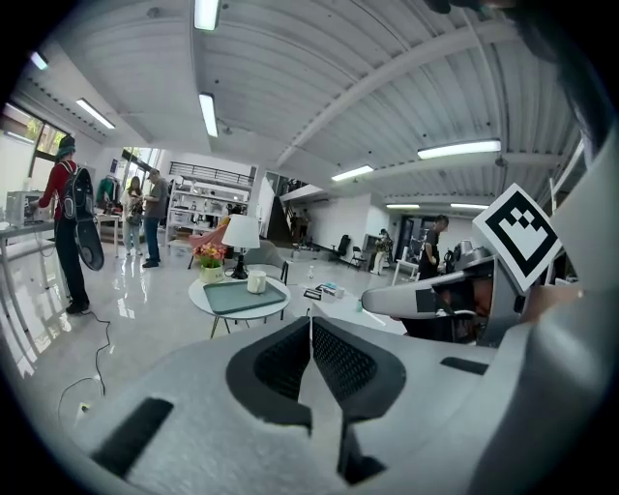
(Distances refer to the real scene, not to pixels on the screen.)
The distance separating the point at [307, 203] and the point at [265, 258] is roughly 193.4 inches.
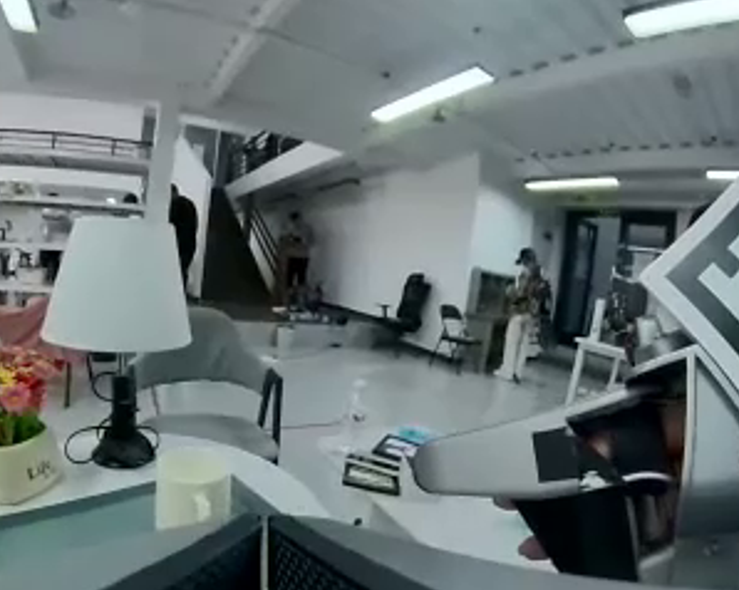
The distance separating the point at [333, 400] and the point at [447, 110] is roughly 114.6 inches.
